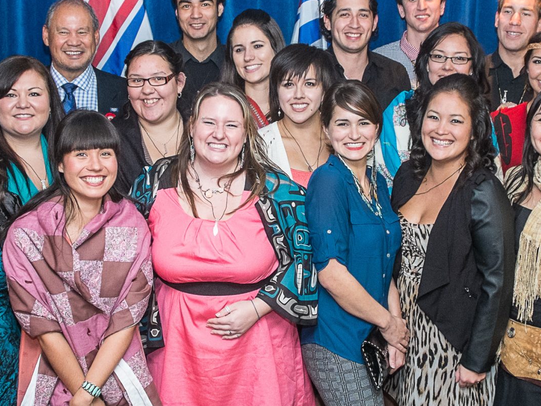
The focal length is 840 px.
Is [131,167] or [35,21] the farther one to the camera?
[35,21]

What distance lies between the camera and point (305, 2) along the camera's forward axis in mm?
4241

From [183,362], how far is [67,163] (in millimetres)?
687

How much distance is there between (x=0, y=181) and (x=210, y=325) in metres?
0.77

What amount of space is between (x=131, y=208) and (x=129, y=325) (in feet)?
1.13

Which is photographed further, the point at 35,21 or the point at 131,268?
the point at 35,21

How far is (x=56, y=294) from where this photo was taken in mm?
2299

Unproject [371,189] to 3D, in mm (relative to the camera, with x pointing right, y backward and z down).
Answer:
(310, -2590, -41)

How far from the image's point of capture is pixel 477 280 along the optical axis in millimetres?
2484

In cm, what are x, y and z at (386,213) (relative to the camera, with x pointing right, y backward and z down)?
(36, -259, 3)

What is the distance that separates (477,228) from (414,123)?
46 cm

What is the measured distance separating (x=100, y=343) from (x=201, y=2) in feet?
6.29

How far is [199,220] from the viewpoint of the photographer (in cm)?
245

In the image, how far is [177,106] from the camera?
341 centimetres

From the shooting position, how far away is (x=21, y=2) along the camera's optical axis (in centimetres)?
445

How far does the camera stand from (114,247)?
236 cm

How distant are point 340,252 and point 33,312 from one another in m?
0.89

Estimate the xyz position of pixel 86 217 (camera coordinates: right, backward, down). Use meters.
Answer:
(-0.53, -2.40, 0.04)

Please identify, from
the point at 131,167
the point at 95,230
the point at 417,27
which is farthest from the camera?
the point at 417,27

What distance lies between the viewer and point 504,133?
315 centimetres

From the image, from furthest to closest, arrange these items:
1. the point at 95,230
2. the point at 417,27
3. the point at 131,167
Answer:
the point at 417,27 > the point at 131,167 > the point at 95,230

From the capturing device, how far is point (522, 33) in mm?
3683

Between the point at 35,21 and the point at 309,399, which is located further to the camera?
the point at 35,21
